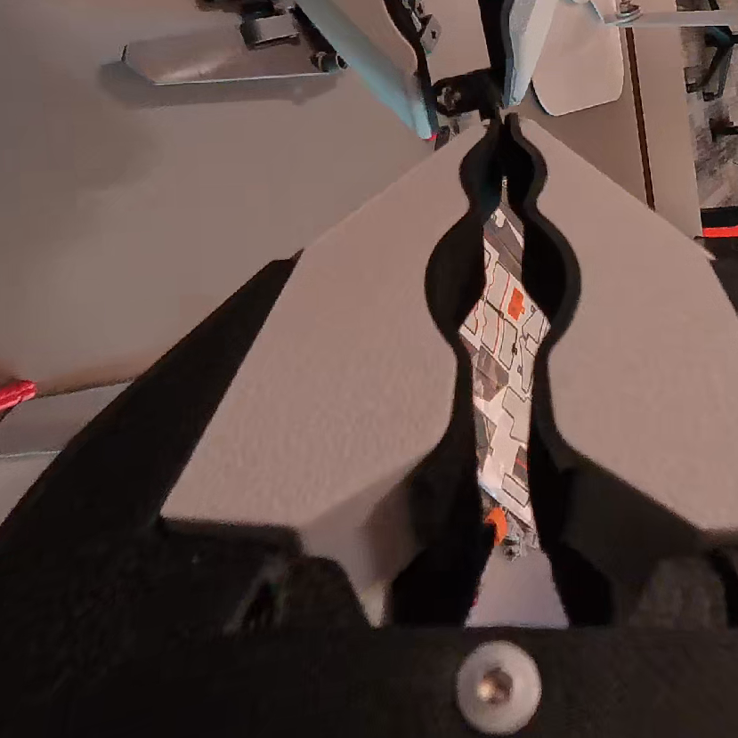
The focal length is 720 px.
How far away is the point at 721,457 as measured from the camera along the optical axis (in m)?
0.069

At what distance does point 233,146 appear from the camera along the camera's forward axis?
0.776 ft

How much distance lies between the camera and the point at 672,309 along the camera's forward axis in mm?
82

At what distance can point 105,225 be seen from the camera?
209 millimetres

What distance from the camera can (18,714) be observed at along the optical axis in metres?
0.064

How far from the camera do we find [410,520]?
0.076 metres

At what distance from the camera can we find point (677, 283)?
0.280 feet

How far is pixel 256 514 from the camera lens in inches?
2.85
